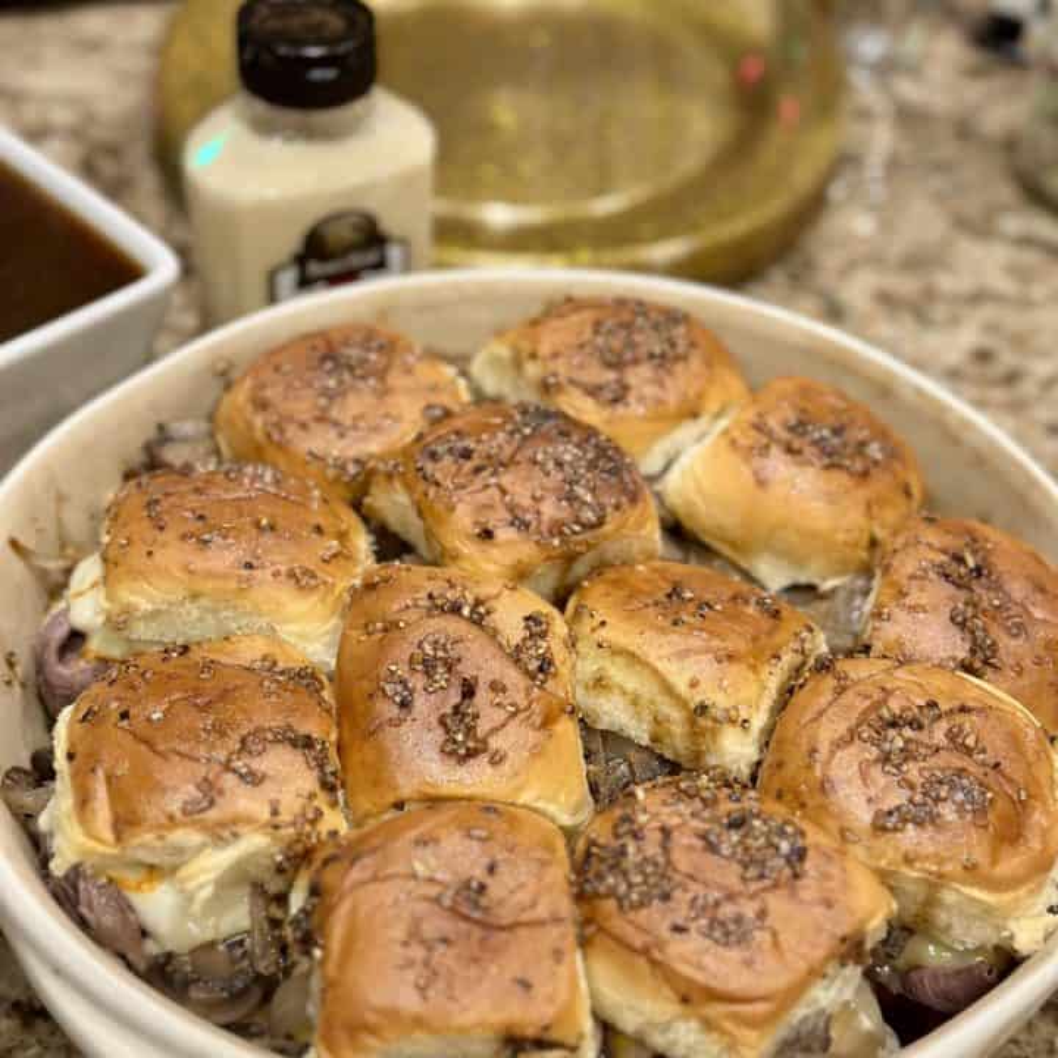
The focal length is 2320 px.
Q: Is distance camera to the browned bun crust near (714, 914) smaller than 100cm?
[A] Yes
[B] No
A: A
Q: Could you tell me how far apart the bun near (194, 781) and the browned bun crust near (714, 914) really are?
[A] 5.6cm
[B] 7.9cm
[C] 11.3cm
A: C
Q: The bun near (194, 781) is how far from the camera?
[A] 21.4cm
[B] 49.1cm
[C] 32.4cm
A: B
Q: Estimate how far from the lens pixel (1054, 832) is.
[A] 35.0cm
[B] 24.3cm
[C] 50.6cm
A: C
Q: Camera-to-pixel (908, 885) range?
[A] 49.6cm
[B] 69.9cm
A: A
